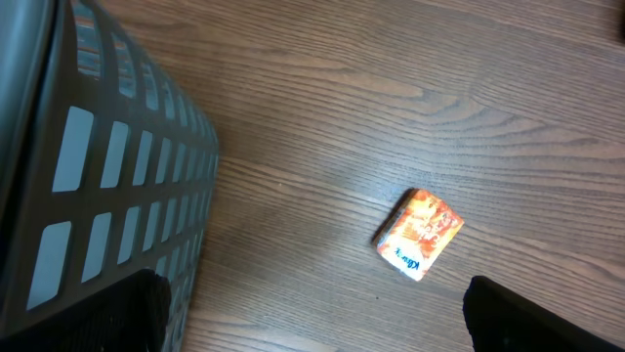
A ruler laid along the orange pack would read about 0.078 meters.
As the crow flies, the orange pack at <424, 224> to the black slotted basket at <109, 152> is 0.266 meters.
The orange pack has a width of 0.056 meters.
Along the camera's viewing axis, the orange pack is 0.304 meters out.
